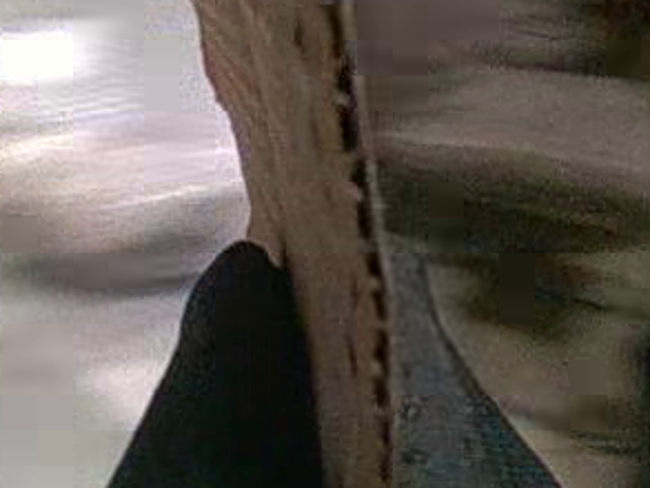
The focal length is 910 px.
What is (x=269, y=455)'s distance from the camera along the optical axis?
0.213 ft

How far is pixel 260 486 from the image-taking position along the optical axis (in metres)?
0.063

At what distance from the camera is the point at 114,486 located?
2.58 inches

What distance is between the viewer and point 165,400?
0.069m

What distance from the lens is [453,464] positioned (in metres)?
0.065

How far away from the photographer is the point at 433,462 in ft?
0.212

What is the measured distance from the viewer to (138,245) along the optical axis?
1.174ft

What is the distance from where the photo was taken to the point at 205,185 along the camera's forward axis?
14.31 inches
